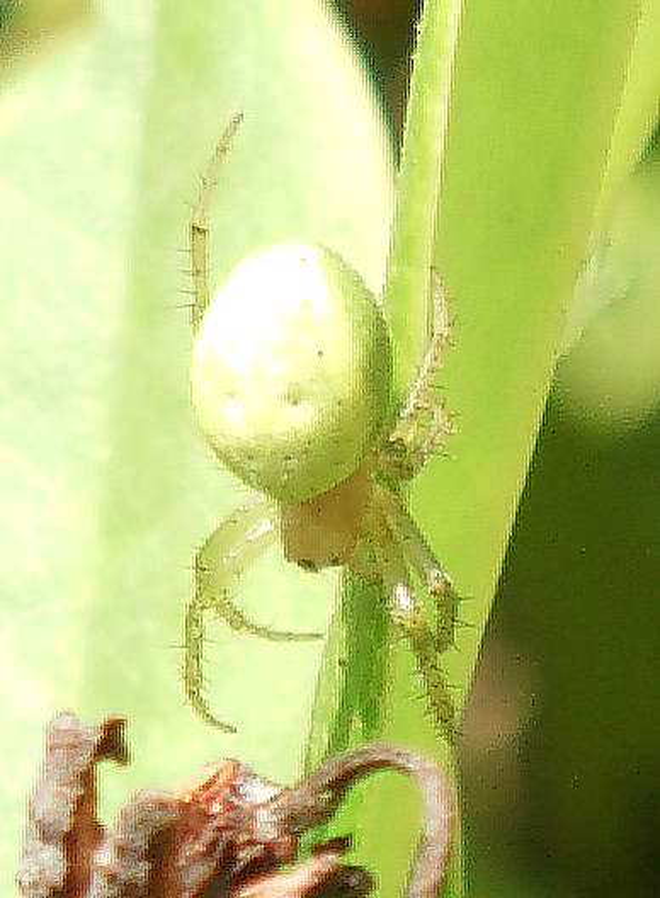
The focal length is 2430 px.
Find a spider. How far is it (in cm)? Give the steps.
Location: (312, 443)
Endpoints: (240, 116), (449, 738)
Size in the image = sqrt((449 - 240)**2 + (738 - 116)**2) = 656 px
Physical size ~ 1.3 cm
Depth = focal length * physical size / size in the image = 2430 * 1.3 / 656 = 4.8 cm
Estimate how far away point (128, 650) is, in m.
0.05
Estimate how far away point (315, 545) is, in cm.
5.0
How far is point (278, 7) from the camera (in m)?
0.05
